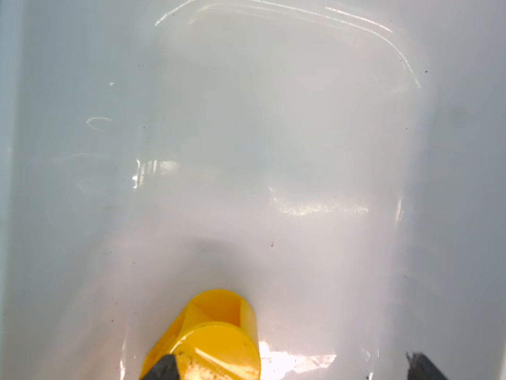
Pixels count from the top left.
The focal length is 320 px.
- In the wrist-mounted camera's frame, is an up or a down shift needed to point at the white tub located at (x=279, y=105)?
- Up
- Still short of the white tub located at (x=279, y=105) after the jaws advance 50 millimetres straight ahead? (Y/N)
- Y
